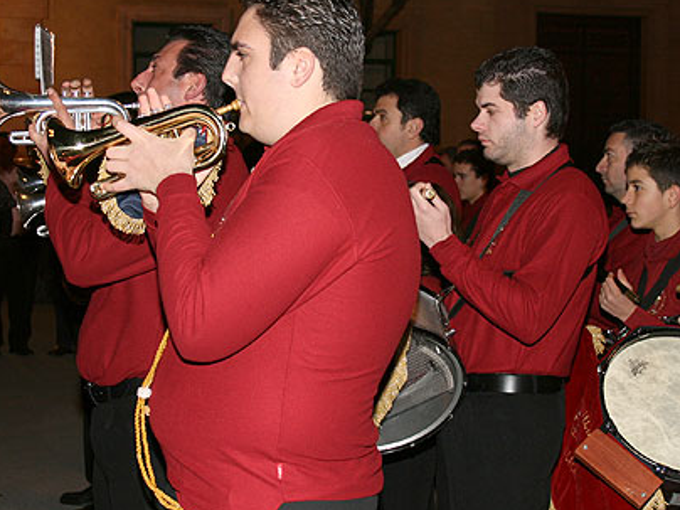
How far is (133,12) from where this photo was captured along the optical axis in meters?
16.4

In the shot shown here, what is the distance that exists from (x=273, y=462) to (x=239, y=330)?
0.29 metres

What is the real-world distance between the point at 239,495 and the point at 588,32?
56.5 feet

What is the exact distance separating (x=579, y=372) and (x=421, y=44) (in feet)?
45.3

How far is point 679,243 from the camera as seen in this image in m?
4.45

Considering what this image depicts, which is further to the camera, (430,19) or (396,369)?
(430,19)

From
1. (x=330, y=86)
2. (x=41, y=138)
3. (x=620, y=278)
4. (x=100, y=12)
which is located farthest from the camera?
(x=100, y=12)

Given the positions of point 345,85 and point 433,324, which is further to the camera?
point 433,324

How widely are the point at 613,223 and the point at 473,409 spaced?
7.19 feet

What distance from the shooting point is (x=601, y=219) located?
3.64 metres

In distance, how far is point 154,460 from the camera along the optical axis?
3.09 meters

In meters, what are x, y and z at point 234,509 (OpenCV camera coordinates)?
(-0.21, 0.50, 2.21)

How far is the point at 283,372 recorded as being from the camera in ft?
7.16

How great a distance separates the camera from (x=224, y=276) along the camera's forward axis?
2.06 metres

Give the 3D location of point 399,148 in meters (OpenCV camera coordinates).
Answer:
(0.30, -0.54, 5.60)

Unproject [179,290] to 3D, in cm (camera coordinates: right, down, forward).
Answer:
(-31, 7, 212)

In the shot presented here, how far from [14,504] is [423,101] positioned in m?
3.25

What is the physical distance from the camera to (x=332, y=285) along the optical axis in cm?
220

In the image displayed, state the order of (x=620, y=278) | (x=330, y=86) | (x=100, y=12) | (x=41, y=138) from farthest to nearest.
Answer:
(x=100, y=12) > (x=620, y=278) > (x=41, y=138) > (x=330, y=86)

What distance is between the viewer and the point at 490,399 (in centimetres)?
366

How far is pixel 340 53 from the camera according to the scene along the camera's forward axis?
2342 mm

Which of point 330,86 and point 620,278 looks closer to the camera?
point 330,86

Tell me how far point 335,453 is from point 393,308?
12.6 inches
